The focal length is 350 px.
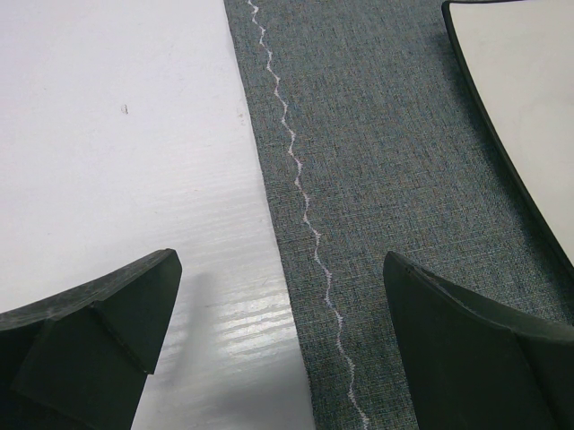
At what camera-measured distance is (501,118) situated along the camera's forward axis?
8.00 inches

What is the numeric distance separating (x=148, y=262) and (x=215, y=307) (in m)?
0.059

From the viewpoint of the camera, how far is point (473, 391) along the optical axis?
7.6 cm

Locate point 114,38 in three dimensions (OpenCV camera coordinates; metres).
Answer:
(-0.122, -0.125, 0.240)

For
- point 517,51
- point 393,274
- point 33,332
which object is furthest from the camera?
point 517,51

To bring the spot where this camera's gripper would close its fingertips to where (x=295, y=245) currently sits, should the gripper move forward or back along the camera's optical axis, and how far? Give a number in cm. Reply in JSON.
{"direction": "forward", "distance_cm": 3.5}

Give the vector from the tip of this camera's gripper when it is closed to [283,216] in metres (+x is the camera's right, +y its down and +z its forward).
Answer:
(0.001, -0.017, 0.042)

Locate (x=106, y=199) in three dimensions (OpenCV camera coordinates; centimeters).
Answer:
(-10.3, -1.1, 19.5)

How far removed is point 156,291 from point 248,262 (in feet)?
0.201

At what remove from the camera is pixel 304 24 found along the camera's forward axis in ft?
0.797

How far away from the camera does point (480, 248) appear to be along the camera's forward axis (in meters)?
0.186

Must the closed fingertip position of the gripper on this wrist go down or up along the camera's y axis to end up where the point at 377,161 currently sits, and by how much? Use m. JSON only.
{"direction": "up", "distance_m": 0.049}

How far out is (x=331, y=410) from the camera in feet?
0.516

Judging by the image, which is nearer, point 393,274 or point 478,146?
point 393,274

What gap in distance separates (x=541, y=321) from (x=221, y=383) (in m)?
0.133

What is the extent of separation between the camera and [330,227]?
0.189 m

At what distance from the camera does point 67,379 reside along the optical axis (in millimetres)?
79

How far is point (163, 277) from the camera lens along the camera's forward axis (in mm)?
134

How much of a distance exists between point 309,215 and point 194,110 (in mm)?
99

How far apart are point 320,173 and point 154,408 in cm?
14.3

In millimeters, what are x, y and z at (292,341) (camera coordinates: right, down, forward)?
(1, 59, 168)

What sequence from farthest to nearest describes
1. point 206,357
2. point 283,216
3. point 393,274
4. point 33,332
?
point 283,216
point 206,357
point 393,274
point 33,332

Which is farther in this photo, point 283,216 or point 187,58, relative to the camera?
point 187,58

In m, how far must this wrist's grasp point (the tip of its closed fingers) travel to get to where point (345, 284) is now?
0.046

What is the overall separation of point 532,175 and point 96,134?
252mm

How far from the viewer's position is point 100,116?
215 mm

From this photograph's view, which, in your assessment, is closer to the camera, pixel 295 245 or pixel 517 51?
pixel 295 245
